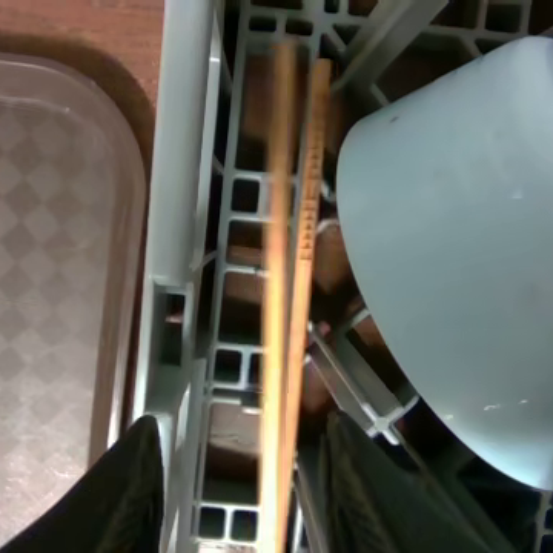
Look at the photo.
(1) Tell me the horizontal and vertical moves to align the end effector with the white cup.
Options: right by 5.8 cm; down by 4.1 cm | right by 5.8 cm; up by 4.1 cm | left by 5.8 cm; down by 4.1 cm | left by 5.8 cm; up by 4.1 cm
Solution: right by 5.8 cm; up by 4.1 cm
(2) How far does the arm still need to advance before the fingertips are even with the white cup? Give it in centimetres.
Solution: 2.1 cm
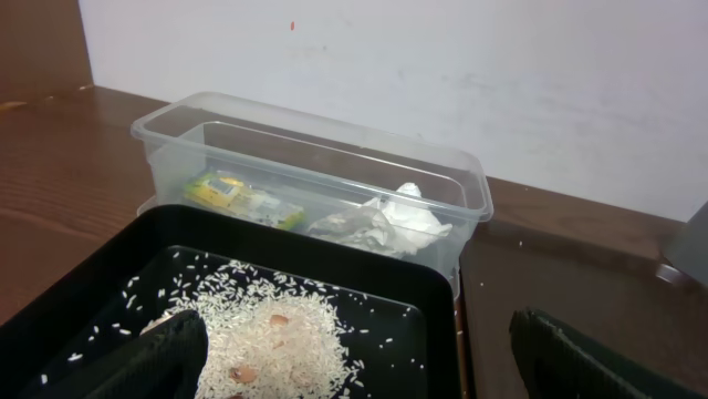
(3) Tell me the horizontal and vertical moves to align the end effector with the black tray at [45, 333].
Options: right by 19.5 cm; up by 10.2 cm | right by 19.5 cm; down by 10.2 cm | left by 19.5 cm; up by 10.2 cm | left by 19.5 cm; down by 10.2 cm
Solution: left by 19.5 cm; down by 10.2 cm
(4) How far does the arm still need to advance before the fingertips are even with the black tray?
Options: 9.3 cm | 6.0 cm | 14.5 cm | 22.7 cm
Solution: 9.3 cm
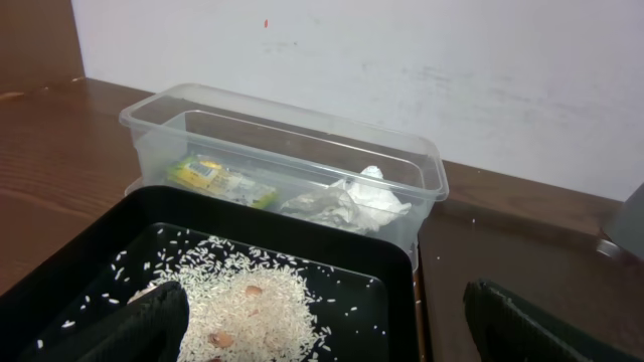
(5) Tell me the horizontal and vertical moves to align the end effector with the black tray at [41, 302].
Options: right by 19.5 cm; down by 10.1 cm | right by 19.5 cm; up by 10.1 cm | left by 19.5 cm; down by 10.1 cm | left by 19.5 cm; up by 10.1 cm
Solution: left by 19.5 cm; down by 10.1 cm
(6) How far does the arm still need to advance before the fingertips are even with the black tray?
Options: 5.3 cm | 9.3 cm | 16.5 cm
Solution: 9.3 cm
